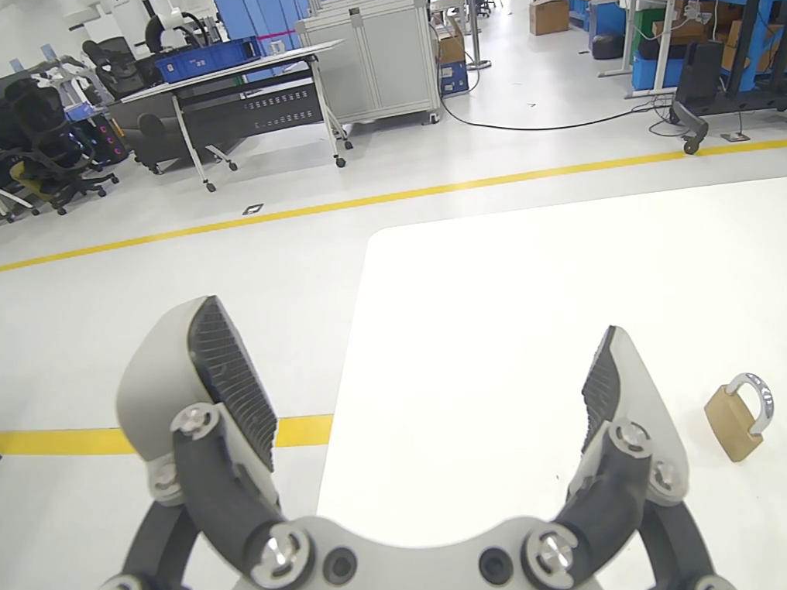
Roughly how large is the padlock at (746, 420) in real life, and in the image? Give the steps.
Physical span ≈ 4.3 cm
Edges: (724, 385), (761, 442)
Span in pixels = √((761 - 724)² + (442 - 385)²) = 68 px
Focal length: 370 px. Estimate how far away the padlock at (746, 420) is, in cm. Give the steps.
Distance = focal length · physical span / span in pixels = 370 · 4.3 / 68 = 23.4 cm
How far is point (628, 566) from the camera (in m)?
0.224
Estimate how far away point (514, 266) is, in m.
0.434
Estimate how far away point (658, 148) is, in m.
2.120
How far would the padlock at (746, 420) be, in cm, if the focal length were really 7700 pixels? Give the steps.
Distance = focal length · physical span / span in pixels = 7700 · 4.3 / 68 = 486.9 cm
